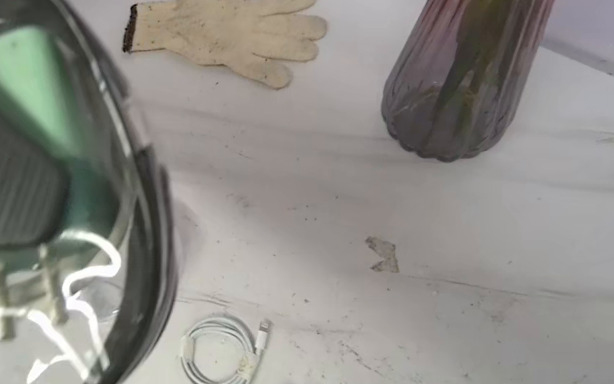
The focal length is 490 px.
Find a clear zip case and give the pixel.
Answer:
(11, 326)

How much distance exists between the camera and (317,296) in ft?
1.32

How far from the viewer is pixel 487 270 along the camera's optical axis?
16.91 inches

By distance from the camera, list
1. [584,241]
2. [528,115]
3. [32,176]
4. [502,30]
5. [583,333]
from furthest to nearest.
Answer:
[528,115] → [584,241] → [583,333] → [502,30] → [32,176]

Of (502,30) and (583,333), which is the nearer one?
(502,30)

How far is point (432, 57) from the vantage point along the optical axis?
1.374 ft

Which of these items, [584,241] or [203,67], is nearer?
[584,241]

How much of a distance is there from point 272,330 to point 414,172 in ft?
0.61

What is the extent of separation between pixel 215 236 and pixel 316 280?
3.57 inches

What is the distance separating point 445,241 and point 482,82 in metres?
0.12

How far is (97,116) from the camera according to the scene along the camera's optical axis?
0.324ft

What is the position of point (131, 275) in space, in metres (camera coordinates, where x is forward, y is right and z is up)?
(0.096, -0.036, -0.016)

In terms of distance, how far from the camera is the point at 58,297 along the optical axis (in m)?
0.09

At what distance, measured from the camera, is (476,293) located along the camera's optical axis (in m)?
0.42

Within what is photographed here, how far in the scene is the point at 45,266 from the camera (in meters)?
0.09

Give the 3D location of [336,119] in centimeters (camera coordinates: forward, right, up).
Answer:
(49.7, 2.3, 6.4)

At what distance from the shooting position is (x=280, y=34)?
1.799ft

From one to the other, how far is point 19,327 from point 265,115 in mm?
417
